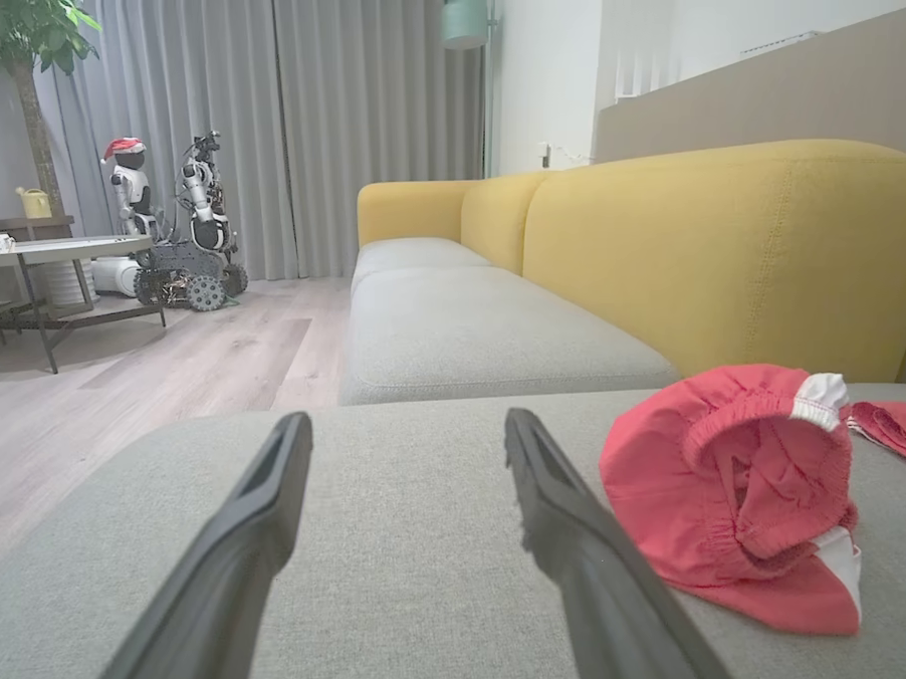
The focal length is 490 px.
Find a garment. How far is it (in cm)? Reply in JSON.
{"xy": [728, 450], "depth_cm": 28.2}
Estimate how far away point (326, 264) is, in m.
3.808
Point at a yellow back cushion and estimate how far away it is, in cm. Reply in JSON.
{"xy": [746, 252], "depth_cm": 71.3}
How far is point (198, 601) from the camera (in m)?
0.064
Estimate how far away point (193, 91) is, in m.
3.349
